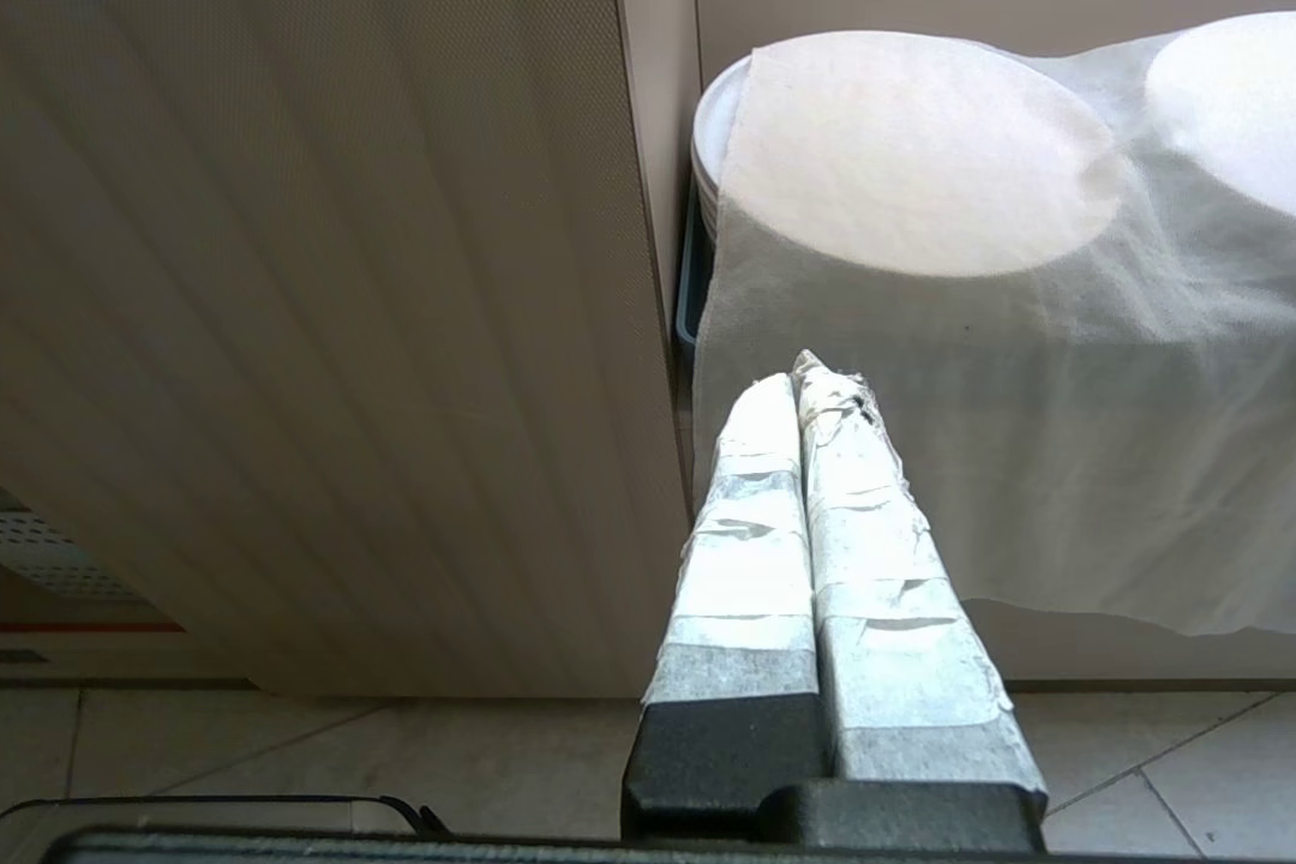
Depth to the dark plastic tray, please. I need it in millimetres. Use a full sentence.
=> The range from the camera to the dark plastic tray is 409mm.
